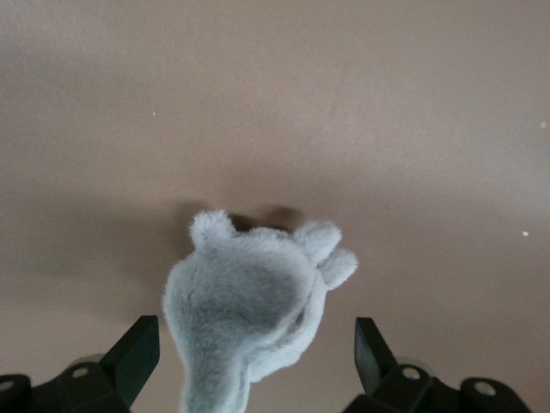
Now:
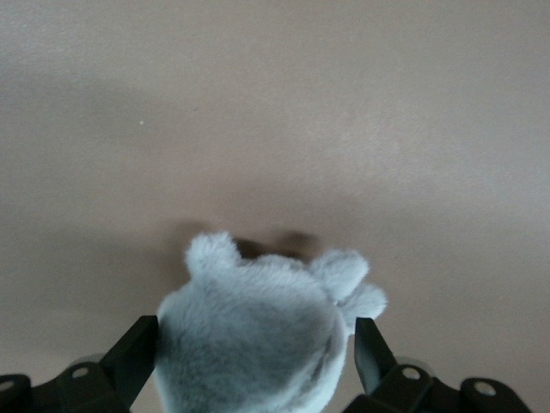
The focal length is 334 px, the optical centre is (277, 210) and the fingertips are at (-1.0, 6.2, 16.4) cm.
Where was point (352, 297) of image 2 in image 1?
[329, 259]
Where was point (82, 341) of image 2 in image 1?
[100, 299]
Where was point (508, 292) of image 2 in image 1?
[465, 263]
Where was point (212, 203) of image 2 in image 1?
[214, 183]
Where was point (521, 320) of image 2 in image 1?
[476, 287]
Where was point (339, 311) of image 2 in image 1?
[318, 271]
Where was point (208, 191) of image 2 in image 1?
[210, 173]
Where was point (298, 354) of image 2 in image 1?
[284, 303]
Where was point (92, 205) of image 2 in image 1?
[111, 184]
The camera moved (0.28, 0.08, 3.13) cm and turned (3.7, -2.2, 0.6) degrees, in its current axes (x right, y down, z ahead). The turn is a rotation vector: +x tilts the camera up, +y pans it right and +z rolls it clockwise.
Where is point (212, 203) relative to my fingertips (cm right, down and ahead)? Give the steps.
In image 1: (214, 183)
Lens distortion: small
Without the rotation = (214, 183) rotated by (-3.7, 2.2, -0.6) degrees = (227, 205)
Shift in x = 227 − 212 = 15 px
Pixels from centre = 227 − 277 = -50 px
Depth = (focal length × move right − pixels from centre × move ahead) ÷ shift = (334 × 0.28 − (-50) × 3.13) ÷ 15 = (93.52 − (-156.5)) ÷ 15 = 250.02 ÷ 15 = 16.7 cm
Right of the camera = (x − centre x) × depth ÷ focal length = (212 − 277) × 16.7 ÷ 334 = -3.2 cm
Down from the camera = (y − centre y) × depth ÷ focal length = (203 − 210) × 16.7 ÷ 334 = -0.3 cm
From the fingertips = (right, down, depth) − fingertips = (-3.2, -0.3, 16.7) − (-1.0, 6.2, 16.4) = (-2.2, -6.5, 0.3) cm
Between the fingers? no
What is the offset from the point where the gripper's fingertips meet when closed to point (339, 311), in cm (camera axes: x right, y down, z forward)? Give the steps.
In image 1: (318, 271)
Lens distortion: small, but the parallax is too slight for a reliable depth
Depth by eye ≈ 15.5 cm
Right of the camera = (x − centre x) × depth ÷ focal length = (339 − 277) × 15.5 ÷ 334 = 2.9 cm
Down from the camera = (y − centre y) × depth ÷ focal length = (311 − 210) × 15.5 ÷ 334 = 4.7 cm
From the fingertips = (right, down, depth) − fingertips = (2.9, 4.7, 15.5) − (-1.0, 6.2, 16.4) = (3.9, -1.5, -0.9) cm
Between the fingers? maybe
